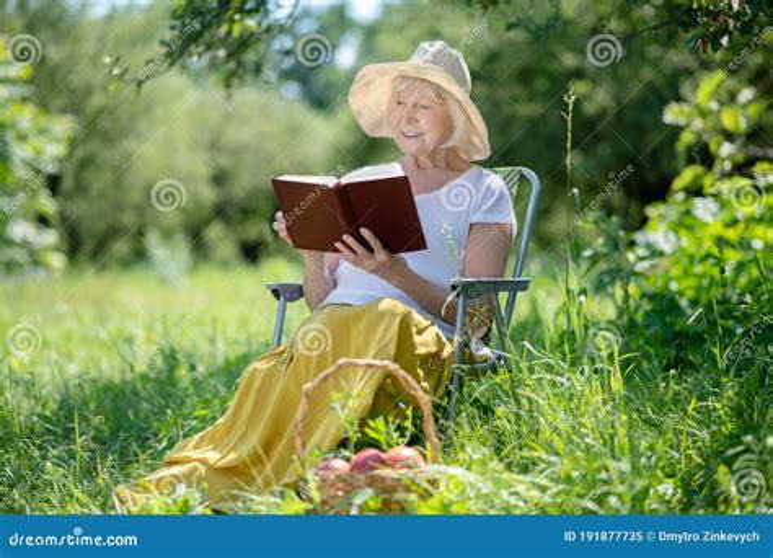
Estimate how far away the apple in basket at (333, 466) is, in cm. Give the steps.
Endpoints: (316, 469), (349, 464)
Physical size ~ 8.3 cm
Apparent size = sqrt((349 - 316)**2 + (469 - 464)**2) = 33 px
Focal length ~ 1270 px
Depth = focal length * physical size / apparent size = 1270 * 8.3 / 33 = 319.4 cm
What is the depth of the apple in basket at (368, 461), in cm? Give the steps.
Endpoints: (349, 464), (385, 456)
Physical size ~ 8.9 cm
Apparent size = sqrt((385 - 349)**2 + (464 - 456)**2) = 37 px
Depth = focal length * physical size / apparent size = 1270 * 8.9 / 37 = 305.5 cm
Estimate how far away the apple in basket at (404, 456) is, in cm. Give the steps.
Endpoints: (384, 458), (423, 456)
Physical size ~ 9.5 cm
Apparent size = sqrt((423 - 384)**2 + (458 - 456)**2) = 39 px
Depth = focal length * physical size / apparent size = 1270 * 9.5 / 39 = 309.4 cm
